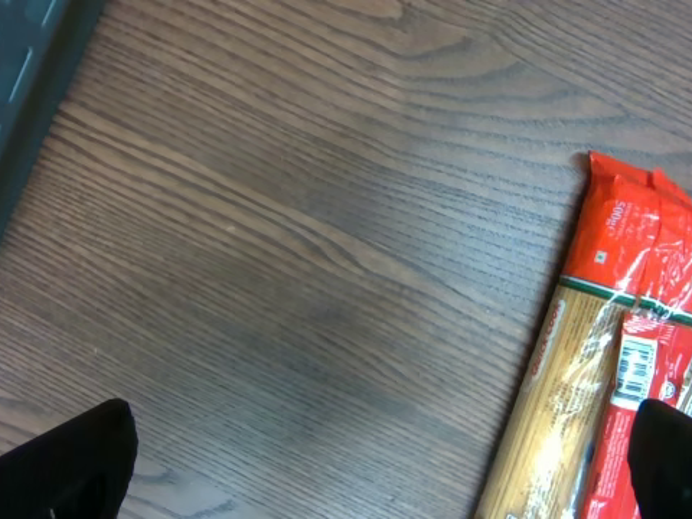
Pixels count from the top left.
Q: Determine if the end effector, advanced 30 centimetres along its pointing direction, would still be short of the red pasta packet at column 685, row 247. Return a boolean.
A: False
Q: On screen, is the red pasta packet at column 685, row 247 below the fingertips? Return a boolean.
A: False.
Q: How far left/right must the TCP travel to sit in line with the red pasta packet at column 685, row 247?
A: Approximately 143 millimetres to the right.
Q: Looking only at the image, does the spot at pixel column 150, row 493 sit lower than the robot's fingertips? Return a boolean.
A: True.
